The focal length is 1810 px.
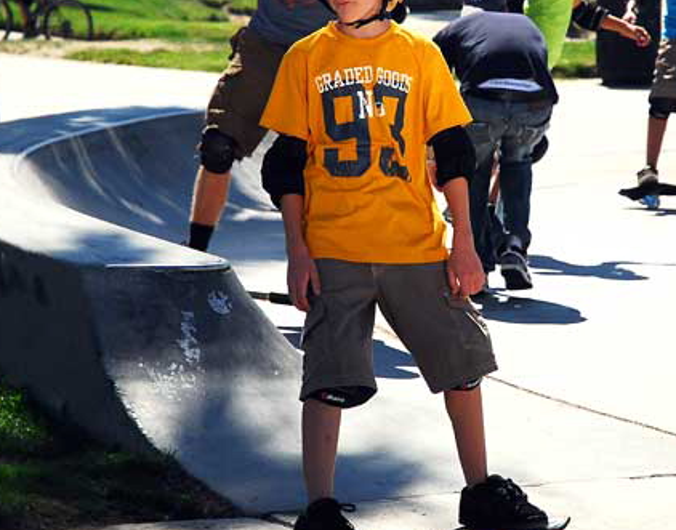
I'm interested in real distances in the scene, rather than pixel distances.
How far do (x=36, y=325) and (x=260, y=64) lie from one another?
2253 mm

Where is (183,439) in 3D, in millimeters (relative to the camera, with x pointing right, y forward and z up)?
(-466, 5497, -526)

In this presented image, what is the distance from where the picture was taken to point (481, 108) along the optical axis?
319 inches

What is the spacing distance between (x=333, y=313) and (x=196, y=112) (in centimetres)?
727

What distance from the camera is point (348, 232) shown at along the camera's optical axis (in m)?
4.52

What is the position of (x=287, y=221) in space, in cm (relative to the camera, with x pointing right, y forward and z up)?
(-13, 455, 11)

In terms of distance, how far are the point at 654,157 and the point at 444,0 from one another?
127 feet

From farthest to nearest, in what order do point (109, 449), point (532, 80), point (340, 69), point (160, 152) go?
point (160, 152), point (532, 80), point (109, 449), point (340, 69)

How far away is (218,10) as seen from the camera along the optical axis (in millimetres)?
37786

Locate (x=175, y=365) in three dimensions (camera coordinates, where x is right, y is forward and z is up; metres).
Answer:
(-0.51, 5.75, -0.32)

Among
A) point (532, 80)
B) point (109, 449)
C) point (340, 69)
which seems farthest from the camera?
point (532, 80)

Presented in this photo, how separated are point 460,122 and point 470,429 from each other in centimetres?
79

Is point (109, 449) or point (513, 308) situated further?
point (513, 308)

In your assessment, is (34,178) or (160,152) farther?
(160,152)

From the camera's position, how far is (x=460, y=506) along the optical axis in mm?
4728

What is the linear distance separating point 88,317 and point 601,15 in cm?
499

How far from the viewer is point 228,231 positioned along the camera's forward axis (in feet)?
34.1

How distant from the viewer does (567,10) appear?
946cm

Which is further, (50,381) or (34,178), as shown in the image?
(34,178)

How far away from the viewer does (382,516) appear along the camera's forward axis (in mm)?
5107

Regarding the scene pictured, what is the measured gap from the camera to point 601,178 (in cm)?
1237

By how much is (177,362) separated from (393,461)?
76 cm

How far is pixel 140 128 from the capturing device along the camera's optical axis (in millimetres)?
10985
